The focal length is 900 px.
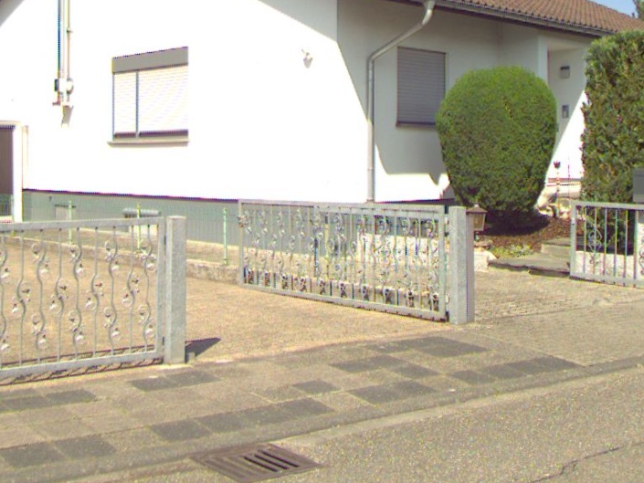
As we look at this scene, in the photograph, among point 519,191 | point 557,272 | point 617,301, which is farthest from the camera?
point 519,191

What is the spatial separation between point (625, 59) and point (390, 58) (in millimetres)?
4160

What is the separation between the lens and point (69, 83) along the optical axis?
18487mm

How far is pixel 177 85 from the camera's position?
1625cm

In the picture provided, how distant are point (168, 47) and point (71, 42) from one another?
3319 millimetres

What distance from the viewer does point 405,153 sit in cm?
1509

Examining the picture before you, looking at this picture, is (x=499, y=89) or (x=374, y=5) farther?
(x=374, y=5)

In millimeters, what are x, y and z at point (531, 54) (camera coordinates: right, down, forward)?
(3672, -3231, 16417)

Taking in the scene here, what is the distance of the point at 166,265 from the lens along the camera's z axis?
21.5ft

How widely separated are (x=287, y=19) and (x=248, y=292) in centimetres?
652

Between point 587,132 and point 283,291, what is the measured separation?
5.05 metres

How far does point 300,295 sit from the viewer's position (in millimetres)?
8833

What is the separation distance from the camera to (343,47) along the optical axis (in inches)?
543

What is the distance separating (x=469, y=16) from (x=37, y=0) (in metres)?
9.53

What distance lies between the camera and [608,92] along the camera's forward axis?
11854 mm

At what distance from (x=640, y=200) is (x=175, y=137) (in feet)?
27.2

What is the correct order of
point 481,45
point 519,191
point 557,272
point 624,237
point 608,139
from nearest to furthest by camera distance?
point 557,272 → point 608,139 → point 624,237 → point 519,191 → point 481,45

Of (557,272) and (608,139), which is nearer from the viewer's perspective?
(557,272)

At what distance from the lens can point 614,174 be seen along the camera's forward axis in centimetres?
1169

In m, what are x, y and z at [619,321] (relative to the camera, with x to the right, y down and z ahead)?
(2.51, 0.64, 8.24)

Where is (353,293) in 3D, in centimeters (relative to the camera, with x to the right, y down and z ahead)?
(27, 47, 890)

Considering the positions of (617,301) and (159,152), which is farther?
(159,152)

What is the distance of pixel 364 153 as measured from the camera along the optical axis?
14136 mm
